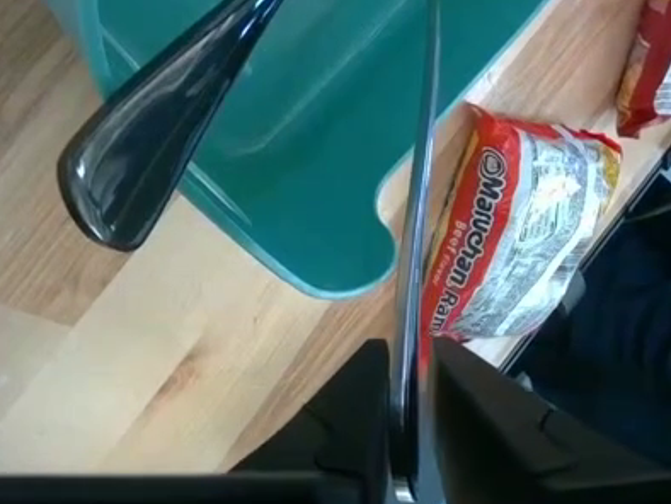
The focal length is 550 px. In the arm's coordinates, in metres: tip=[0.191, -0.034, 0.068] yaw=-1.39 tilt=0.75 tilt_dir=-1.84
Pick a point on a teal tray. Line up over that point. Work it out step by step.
Teal tray: pixel (259, 177)
Where the gripper would land: (308, 275)
Gap right in the picture ≈ 0.014 m (measured in the arm's xy plane; from this camera angle, the point appears left of the landing spot)
Gap up in the picture ≈ 0.005 m
Picture right, in the arm's axes = (cos(yaw), sin(yaw)) = (cos(-1.39), sin(-1.39)) = (0.180, -0.984)
Picture up, in the arm's axes = (-sin(yaw), cos(yaw)) = (0.984, 0.180)
Move = gap right × picture right + gap up × picture up = 0.014 × (0.180, -0.984) + 0.005 × (0.984, 0.180) = (0.007, -0.013) m
Goal = tip + move = (0.191, -0.034) + (0.007, -0.013) = (0.198, -0.047) m
Distance to move = √(0.007² + (-0.013)²) = 0.015 m
Lined up already (within 0.02 m)? 0.015 < 0.02, so yes
